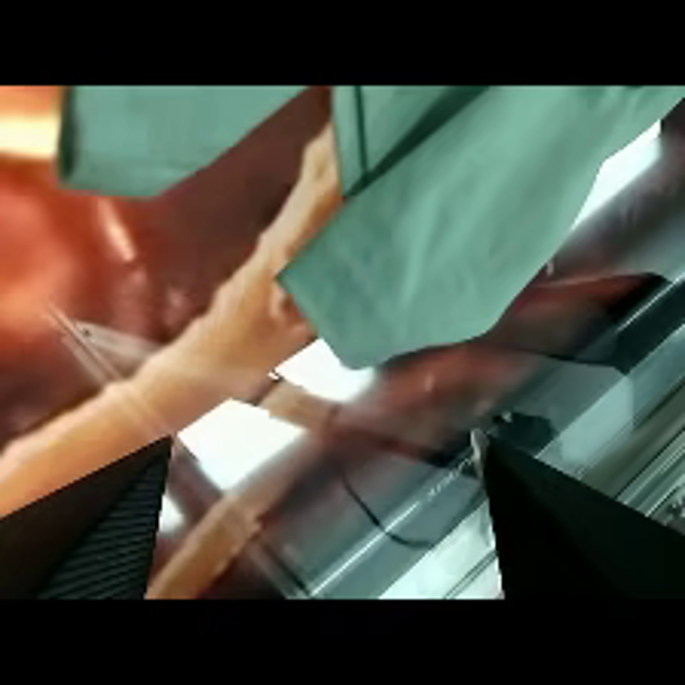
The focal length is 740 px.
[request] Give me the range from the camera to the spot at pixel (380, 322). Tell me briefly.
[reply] The depth is 0.240 metres.
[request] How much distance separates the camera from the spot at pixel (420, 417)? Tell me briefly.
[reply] 0.283 metres or so.
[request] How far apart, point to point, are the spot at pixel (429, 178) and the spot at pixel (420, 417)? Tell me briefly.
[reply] 0.098 metres
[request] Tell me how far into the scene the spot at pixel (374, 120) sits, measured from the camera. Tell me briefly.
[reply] 0.205 metres from the camera.
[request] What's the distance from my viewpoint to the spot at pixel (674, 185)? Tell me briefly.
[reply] Roughly 0.318 metres.
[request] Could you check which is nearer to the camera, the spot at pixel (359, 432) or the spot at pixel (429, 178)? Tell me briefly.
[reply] The spot at pixel (429, 178).
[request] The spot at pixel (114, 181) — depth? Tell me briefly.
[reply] Its depth is about 0.170 metres.
